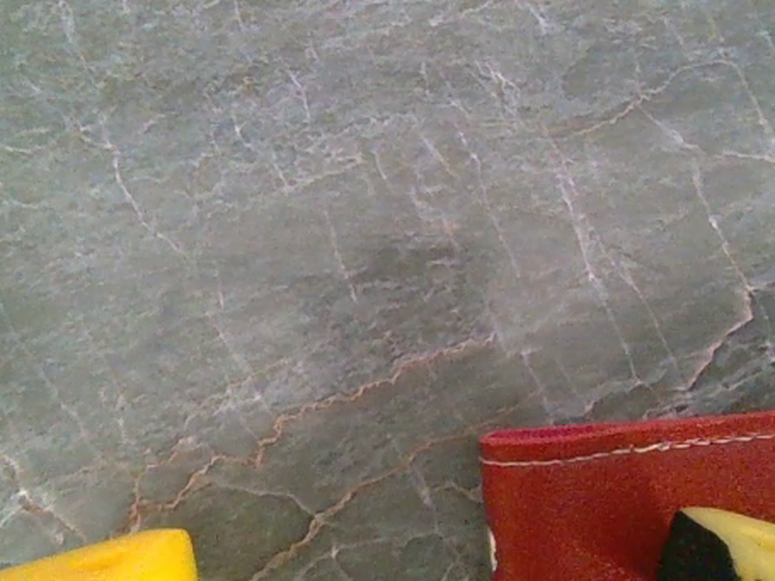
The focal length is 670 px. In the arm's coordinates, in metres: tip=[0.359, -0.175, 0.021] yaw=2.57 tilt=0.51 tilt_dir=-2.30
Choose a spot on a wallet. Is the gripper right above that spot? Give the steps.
Wallet: at (585, 500)
Where the gripper would land: (426, 523)
Offset right in the image ~ 0.022 m
Offset up in the image ~ 0.007 m
Image right, in the arm's axes = (cos(yaw), sin(yaw)) = (cos(2.57), sin(2.57)) = (-0.841, 0.541)
Image up, in the arm's axes = (-sin(yaw), cos(yaw)) = (-0.541, -0.841)
Move = offset right * image right + offset up * image up = 0.022 * (-0.841, 0.541) + 0.007 * (-0.541, -0.841) = (-0.022, 0.006) m
New position = tip + move = (0.359, -0.175) + (-0.022, 0.006) = (0.337, -0.169) m
Distance to move = sqrt((-0.022)**2 + 0.006**2) = 0.023 m
Lined up (within 0.02 m)? 0.023 >= 0.02, so no
